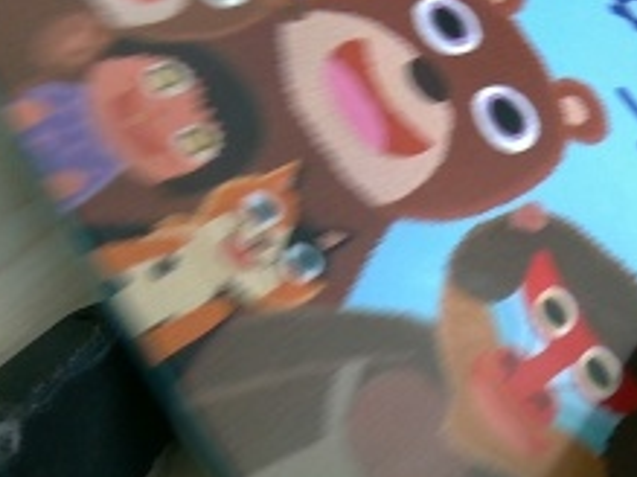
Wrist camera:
how far the spot at (196,184) from the spot at (591,333)
[mm] Answer in a sentence.
The distance from the spot at (196,184) to the spot at (591,333) is 54 mm.
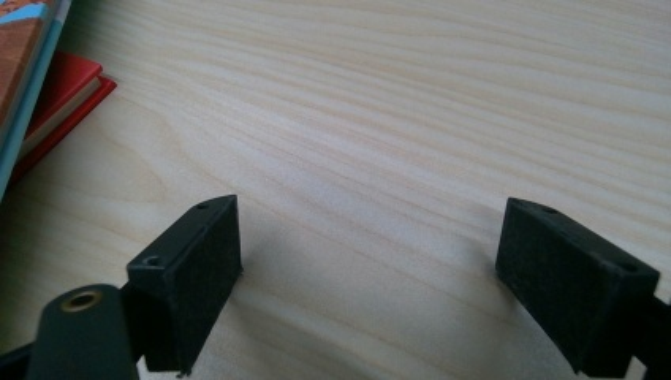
how far the spot at (284,338) from the spot at (24,333)
[mm] Answer in a sentence.
The distance from the spot at (284,338) to the spot at (24,333) is 69 mm.
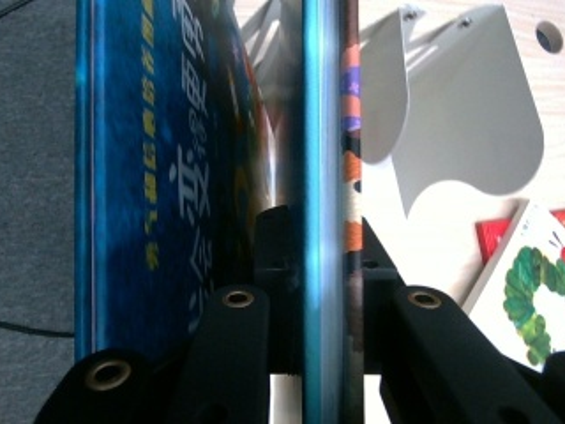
how far the spot at (131,205) from the spot at (497,83)
[mm] Answer in a sentence.
The distance from the spot at (131,205) to the spot at (497,83) is 300 mm.
